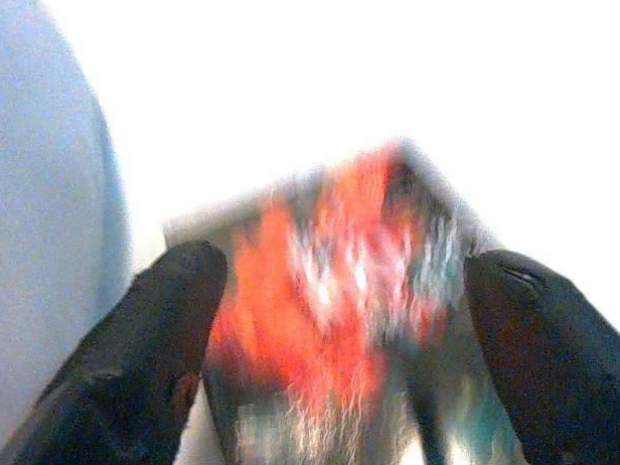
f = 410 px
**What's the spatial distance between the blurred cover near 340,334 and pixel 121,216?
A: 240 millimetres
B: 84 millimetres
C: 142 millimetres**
C

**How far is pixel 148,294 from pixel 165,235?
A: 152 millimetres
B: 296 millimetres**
A

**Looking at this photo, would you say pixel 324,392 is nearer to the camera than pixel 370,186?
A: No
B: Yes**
B

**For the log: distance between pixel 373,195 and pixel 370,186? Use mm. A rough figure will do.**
7 millimetres

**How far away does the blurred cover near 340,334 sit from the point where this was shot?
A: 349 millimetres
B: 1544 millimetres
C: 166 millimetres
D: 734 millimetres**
C

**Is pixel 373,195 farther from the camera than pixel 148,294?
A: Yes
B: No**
A

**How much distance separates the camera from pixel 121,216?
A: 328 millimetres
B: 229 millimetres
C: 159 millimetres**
B

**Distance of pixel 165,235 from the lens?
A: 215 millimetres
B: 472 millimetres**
A

